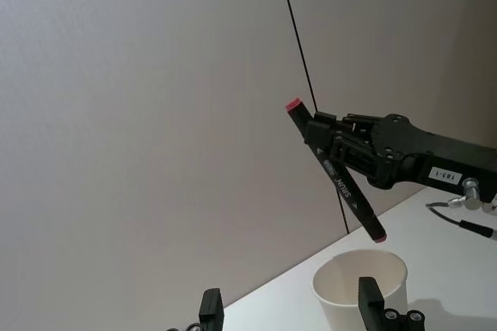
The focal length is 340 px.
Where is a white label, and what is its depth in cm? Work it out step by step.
Position in the image: (439, 175)
Opposite edges: (430, 172), (459, 179)
Apparent size = sqrt((459 - 430)^2 + (179 - 172)^2) = 30 px
Physical size ≈ 2.1 cm
Depth = focal length * physical size / apparent size = 340 * 2.1 / 30 = 23.8 cm
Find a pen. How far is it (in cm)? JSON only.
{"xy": [352, 192], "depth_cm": 27.4}
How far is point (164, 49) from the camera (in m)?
0.436
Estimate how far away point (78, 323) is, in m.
0.424
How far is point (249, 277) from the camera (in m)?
0.538
